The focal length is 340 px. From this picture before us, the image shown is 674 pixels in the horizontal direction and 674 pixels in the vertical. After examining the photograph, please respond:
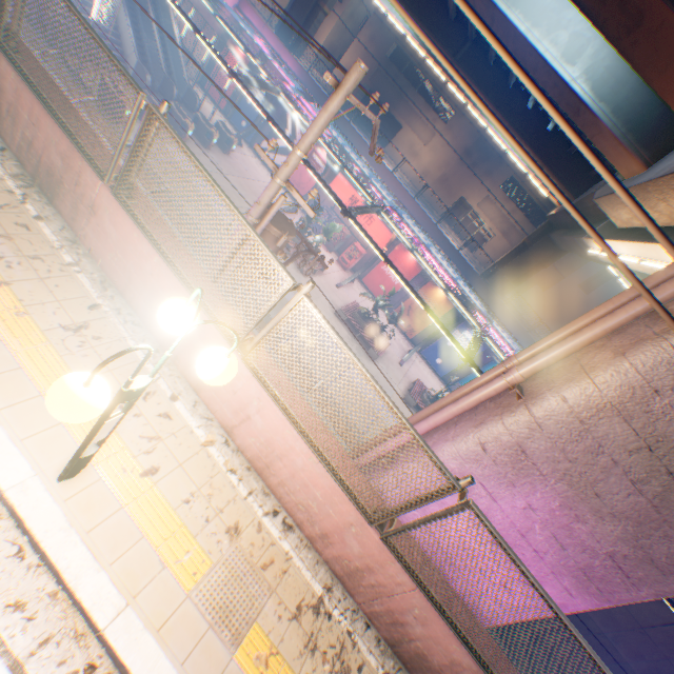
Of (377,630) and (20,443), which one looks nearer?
(20,443)

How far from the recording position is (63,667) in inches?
101

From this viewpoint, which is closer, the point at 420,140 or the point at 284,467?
the point at 284,467

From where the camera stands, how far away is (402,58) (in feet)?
134

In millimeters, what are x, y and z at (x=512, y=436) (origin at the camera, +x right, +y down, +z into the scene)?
(2356, 1337, 4527)

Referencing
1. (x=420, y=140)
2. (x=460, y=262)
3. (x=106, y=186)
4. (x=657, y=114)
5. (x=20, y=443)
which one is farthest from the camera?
(x=420, y=140)

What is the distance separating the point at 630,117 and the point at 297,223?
53.1 ft

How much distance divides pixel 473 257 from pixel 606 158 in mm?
30794

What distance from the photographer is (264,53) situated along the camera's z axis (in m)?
18.8

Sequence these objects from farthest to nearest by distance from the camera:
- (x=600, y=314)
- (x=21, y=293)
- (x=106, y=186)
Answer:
(x=600, y=314) → (x=106, y=186) → (x=21, y=293)

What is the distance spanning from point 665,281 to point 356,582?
530 cm

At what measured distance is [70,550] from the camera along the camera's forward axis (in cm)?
281

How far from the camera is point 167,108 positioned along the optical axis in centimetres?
362

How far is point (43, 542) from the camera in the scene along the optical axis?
2736mm

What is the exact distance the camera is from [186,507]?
360cm

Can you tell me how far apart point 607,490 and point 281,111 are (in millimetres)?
30742

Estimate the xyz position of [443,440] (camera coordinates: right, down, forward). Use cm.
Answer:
(166, 161, 523)

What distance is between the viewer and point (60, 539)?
9.22 ft

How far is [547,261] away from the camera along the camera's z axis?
29.8m

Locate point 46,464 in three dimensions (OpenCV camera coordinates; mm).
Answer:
(-2608, 1150, 3029)

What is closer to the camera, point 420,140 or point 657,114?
point 657,114

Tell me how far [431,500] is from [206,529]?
2.38 m

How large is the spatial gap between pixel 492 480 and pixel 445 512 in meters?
1.95
